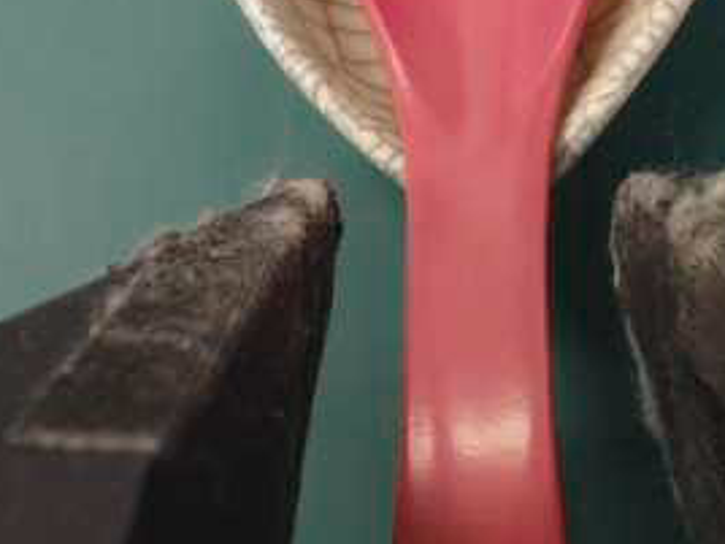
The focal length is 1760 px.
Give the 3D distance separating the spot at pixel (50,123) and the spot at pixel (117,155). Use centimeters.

1.0 centimeters.

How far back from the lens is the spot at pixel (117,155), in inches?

8.2 inches.

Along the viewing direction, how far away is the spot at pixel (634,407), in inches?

7.4 inches.

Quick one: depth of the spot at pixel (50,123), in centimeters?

21.0 centimeters.

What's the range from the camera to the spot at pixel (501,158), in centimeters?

17.9 centimeters.

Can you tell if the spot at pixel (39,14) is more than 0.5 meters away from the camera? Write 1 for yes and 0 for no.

0

